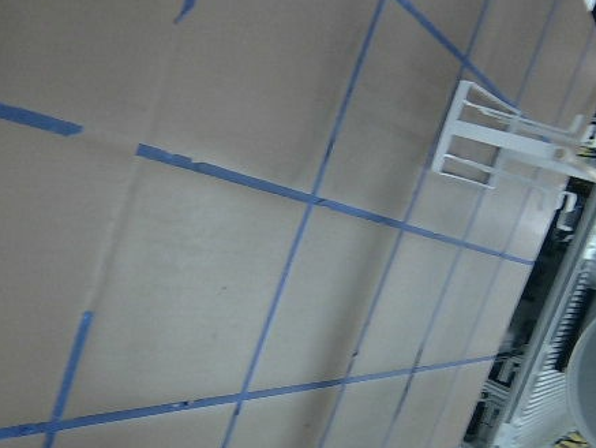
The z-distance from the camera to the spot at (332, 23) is 64.6 cm.
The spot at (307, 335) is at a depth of 79.5 cm.
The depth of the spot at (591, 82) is 138.1 cm.
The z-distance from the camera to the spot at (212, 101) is 55.3 cm.
